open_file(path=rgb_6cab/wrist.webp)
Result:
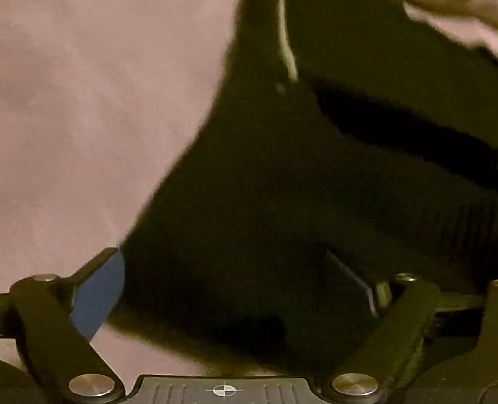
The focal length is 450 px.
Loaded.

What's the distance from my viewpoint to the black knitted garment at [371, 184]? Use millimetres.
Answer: 275 mm
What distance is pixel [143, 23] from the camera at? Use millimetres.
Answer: 315 mm
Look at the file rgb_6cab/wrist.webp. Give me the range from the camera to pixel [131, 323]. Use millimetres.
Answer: 182 mm
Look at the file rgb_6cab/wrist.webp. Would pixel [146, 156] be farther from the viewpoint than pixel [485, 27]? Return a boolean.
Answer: false
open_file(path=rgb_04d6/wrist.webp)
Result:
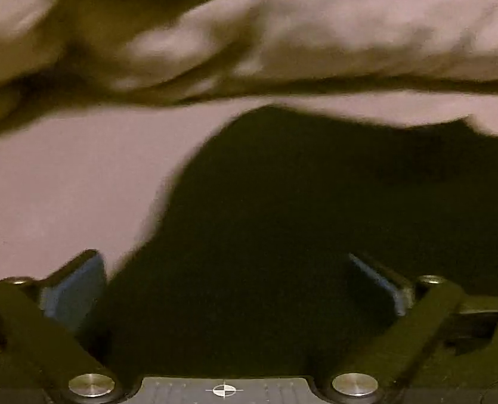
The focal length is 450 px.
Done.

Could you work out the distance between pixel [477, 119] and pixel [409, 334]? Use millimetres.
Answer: 360 mm
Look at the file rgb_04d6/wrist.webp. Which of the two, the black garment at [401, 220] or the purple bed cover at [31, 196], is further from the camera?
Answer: the purple bed cover
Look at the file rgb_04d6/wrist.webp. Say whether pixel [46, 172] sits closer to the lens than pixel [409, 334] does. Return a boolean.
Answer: false
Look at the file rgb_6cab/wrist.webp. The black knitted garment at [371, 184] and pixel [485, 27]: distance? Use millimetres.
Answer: 502 mm
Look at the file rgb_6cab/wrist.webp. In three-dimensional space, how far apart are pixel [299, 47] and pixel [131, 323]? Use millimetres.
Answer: 217 mm
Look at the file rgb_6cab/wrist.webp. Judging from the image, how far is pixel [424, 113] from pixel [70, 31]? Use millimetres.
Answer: 265 mm
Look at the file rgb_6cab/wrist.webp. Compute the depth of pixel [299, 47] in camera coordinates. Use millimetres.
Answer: 299 mm
